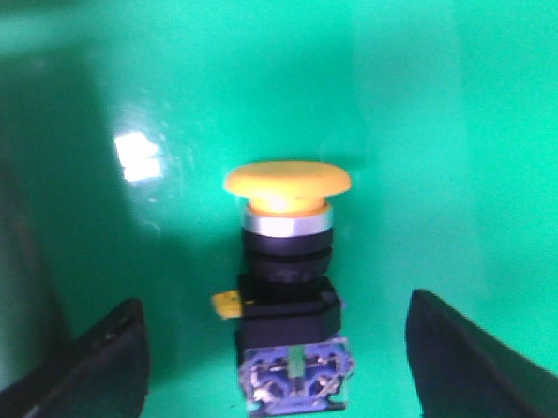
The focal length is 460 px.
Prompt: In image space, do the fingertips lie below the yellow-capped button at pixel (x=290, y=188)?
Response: Yes.

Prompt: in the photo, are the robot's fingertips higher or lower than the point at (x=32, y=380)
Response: Higher.

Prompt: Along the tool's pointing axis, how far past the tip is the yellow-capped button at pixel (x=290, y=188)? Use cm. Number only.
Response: 2.8

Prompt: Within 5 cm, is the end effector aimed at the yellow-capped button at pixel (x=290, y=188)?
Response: Yes.

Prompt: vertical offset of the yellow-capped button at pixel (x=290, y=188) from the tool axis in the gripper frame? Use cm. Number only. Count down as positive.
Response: -2.9

